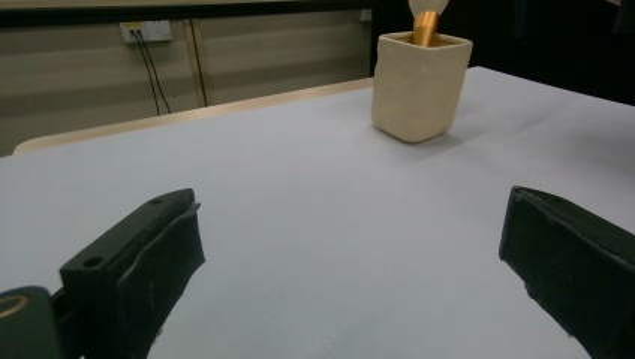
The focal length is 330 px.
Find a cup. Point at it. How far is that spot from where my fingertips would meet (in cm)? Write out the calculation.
Where the fingertips would meet: at (345, 201), depth ~ 11.4 cm
Cup: at (420, 72), depth ~ 33.0 cm
Forward = object depth - fingertip depth = 33.0 - 11.4 = 21.6 cm
Right of the fingertips ~ 9.4 cm
Down from the fingertips ~ -11.7 cm
Total distance = sqrt(forward**2 + right**2 + down**2) = sqrt(21.6**2 + 9.4**2 + (-11.7)**2) = 26.3 cm
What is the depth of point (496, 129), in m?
0.422
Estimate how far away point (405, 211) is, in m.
0.282
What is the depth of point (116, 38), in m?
1.206
